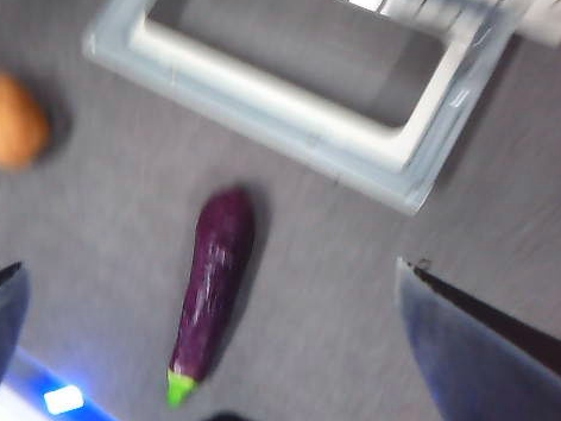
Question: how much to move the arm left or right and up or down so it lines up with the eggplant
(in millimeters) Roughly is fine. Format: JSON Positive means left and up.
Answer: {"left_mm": 6, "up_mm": -152}

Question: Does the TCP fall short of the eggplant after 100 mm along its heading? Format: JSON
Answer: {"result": true}

